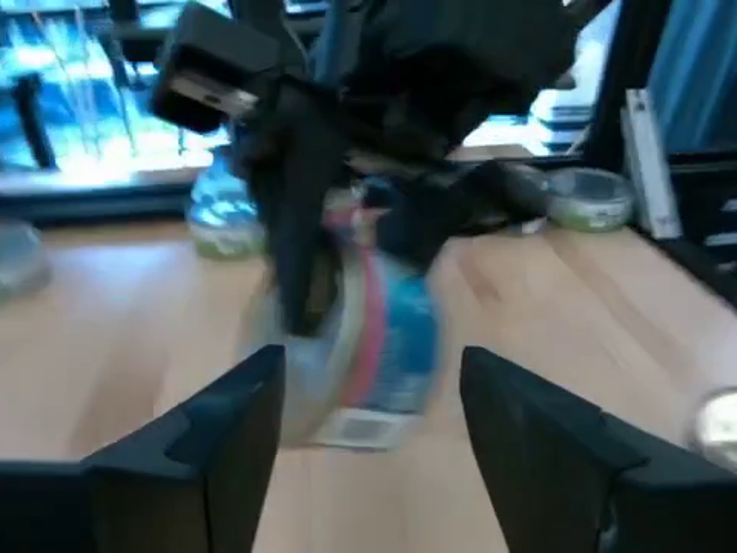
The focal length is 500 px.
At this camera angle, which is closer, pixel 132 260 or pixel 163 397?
pixel 163 397

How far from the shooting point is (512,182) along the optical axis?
23.4 centimetres

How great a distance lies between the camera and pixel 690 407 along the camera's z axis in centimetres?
30.8

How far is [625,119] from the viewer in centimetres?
54.7

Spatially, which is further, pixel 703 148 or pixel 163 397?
pixel 703 148

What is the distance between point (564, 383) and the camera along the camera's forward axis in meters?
0.32

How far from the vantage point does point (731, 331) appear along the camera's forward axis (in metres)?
0.37

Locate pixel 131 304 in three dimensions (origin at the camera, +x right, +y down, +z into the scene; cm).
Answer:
(-18.4, 2.2, 37.0)

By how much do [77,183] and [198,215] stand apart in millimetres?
185

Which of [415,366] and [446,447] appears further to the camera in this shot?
[446,447]

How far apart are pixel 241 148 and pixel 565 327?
0.27m

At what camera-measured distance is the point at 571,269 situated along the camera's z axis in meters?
0.43

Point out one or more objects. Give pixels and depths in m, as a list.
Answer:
- held tin [364, 346]: 0.160 m

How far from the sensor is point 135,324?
0.35 meters

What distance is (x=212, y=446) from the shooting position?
0.202 ft

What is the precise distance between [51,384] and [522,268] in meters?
0.37

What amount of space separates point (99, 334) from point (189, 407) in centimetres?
31.7

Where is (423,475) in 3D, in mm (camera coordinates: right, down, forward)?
(28, 104, 260)
